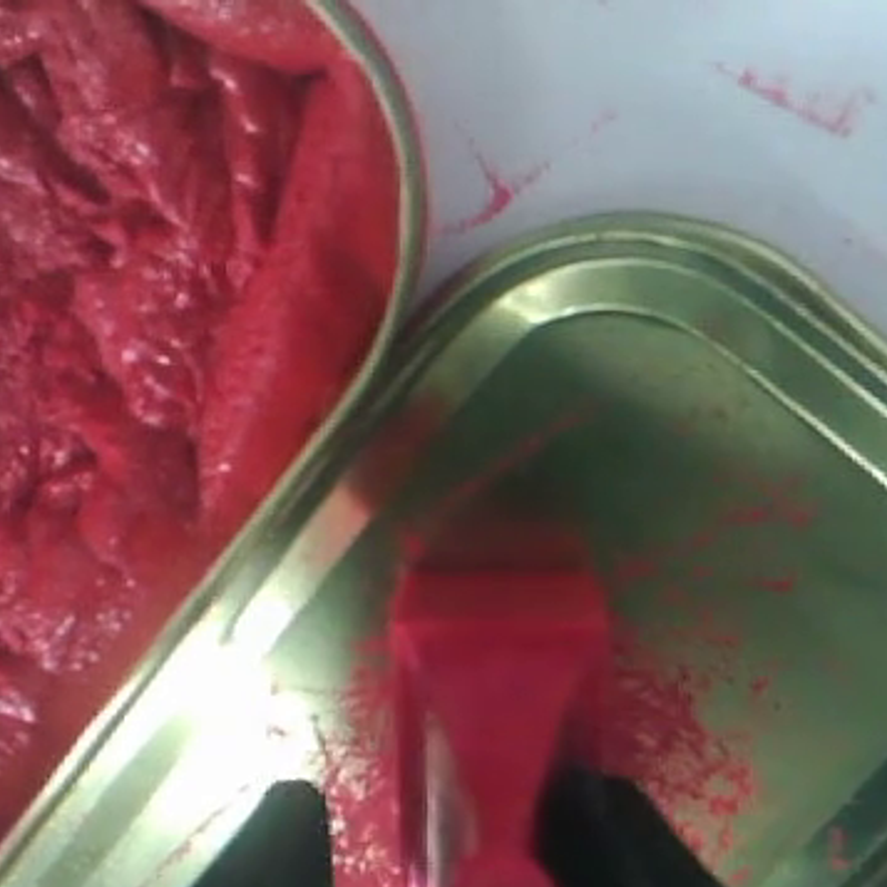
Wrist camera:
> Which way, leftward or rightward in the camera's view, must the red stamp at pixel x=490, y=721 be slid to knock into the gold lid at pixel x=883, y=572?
rightward
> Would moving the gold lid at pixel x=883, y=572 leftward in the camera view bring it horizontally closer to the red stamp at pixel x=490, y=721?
yes
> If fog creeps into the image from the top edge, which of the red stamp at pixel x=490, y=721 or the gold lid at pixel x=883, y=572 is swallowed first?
the gold lid
